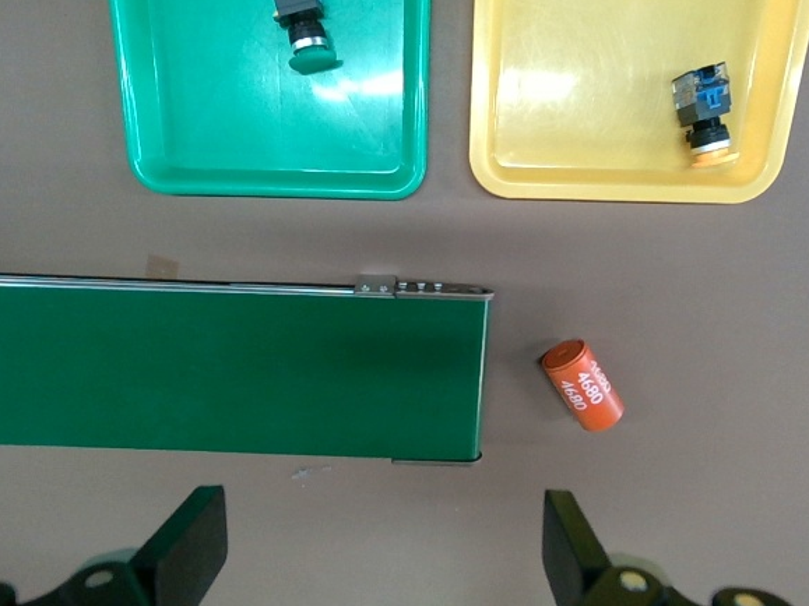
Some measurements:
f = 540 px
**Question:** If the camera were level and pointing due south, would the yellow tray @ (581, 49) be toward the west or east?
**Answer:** West.

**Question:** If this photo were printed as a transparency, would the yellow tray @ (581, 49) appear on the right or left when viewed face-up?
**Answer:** Right.

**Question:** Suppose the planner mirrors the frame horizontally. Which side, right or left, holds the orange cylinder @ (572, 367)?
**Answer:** Left.

